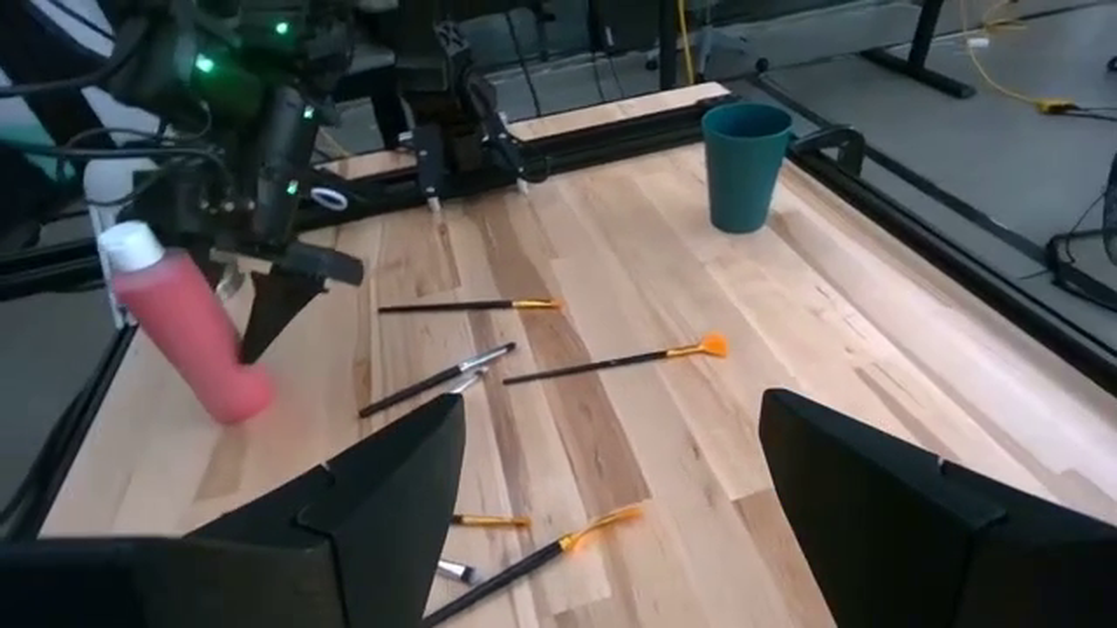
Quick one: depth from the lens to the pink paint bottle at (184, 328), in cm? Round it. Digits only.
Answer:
39
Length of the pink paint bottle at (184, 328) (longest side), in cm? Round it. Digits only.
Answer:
17
